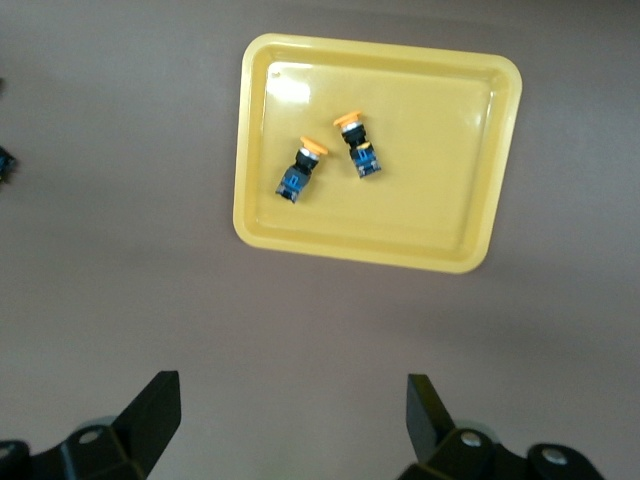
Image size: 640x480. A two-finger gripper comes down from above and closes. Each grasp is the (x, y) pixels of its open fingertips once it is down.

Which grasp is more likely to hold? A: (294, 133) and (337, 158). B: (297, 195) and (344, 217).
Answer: A

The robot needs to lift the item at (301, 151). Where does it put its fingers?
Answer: [[286, 159], [318, 181]]

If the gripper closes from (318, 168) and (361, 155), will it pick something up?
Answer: No

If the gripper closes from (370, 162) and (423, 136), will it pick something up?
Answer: No

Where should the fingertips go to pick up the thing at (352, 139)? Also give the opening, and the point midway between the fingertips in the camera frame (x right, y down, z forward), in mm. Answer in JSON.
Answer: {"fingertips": [[340, 153], [376, 136]], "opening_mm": 50, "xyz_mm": [46, -124, 498]}

